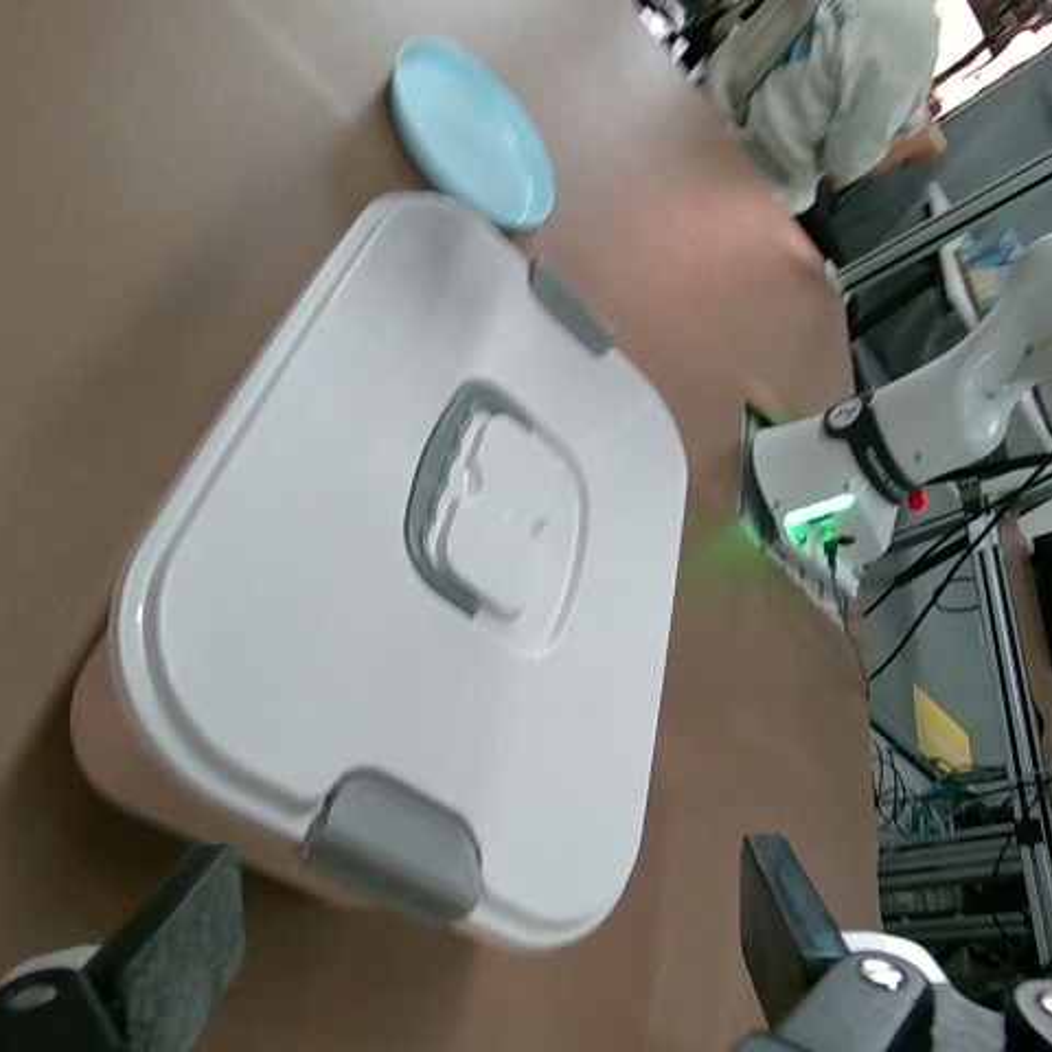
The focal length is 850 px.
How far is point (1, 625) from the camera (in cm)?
36.5
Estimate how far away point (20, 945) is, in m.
0.331
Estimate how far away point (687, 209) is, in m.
1.126
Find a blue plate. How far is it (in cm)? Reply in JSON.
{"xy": [472, 141], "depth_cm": 76.7}
